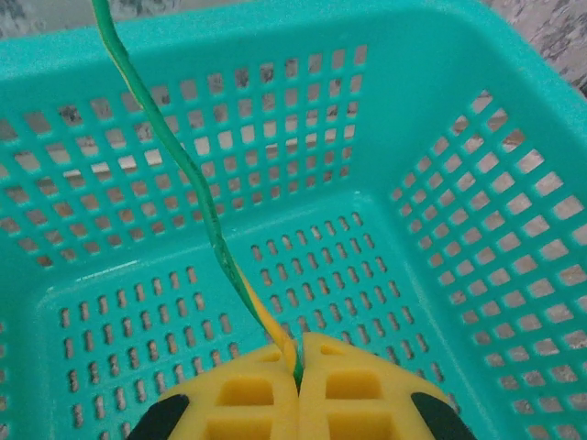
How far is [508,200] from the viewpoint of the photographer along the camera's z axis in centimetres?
14.2

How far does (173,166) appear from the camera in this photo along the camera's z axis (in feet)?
0.515

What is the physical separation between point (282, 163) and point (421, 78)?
0.254 ft

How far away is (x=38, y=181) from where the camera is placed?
0.146 m

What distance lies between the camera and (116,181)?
152 mm

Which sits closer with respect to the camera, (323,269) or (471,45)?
(471,45)

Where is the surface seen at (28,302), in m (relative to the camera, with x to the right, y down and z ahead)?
(-0.129, 0.040, 0.172)

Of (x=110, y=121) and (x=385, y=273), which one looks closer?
(x=110, y=121)

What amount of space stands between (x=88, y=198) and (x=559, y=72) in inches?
14.47

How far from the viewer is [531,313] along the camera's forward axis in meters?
0.152

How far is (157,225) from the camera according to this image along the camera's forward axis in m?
0.187

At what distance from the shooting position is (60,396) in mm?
157

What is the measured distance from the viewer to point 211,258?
0.630ft

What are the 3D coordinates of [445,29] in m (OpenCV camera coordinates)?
(0.063, -0.080, 0.149)

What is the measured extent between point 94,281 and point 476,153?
192 mm

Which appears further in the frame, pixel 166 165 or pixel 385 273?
pixel 385 273
